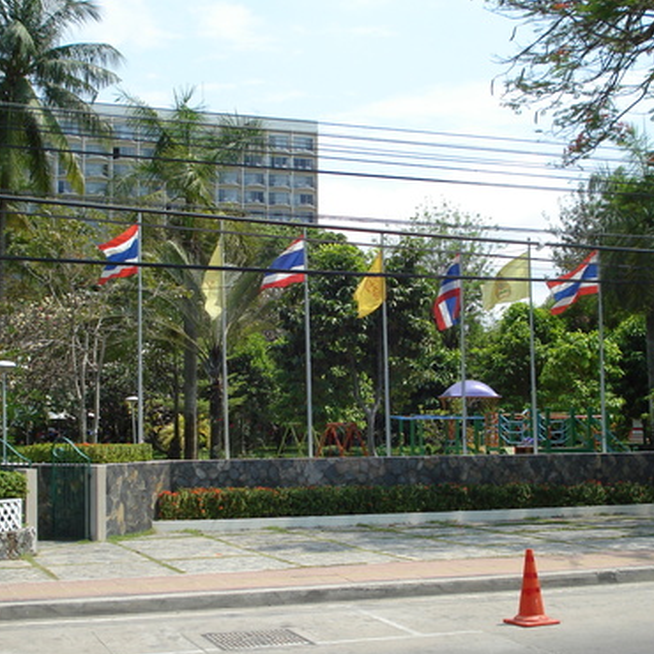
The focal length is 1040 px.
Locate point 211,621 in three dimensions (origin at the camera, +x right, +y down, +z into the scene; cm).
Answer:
(-127, 324, 1139)

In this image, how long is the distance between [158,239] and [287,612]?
67.6ft

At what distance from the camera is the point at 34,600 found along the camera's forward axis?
1180 cm

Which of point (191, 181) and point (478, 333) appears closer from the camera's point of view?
point (191, 181)

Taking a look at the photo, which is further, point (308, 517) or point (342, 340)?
point (342, 340)

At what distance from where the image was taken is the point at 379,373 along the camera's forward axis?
37489 millimetres

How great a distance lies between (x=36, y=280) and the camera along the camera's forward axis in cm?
3812

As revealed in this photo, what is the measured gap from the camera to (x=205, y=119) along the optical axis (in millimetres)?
36023

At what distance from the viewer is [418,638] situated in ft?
33.2

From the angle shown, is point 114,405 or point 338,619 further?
point 114,405

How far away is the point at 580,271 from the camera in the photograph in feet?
86.6

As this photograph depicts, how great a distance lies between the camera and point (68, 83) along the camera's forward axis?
3183 centimetres

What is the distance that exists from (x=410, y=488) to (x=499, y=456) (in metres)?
2.47

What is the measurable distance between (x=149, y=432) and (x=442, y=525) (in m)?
27.7

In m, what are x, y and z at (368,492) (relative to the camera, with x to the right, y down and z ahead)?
(0.89, 3.54, 22.25)

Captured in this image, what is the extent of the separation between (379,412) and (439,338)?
163 inches

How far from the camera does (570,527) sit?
20759mm

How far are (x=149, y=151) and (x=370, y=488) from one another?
20459 mm

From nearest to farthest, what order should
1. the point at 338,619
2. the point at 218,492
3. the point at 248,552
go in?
the point at 338,619 → the point at 248,552 → the point at 218,492

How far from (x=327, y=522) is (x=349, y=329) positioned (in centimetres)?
1588

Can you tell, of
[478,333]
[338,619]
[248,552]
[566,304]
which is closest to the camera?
[338,619]

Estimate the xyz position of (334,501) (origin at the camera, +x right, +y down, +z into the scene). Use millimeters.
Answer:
(167, 3666, 21856)

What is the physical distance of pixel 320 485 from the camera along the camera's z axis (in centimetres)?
2230
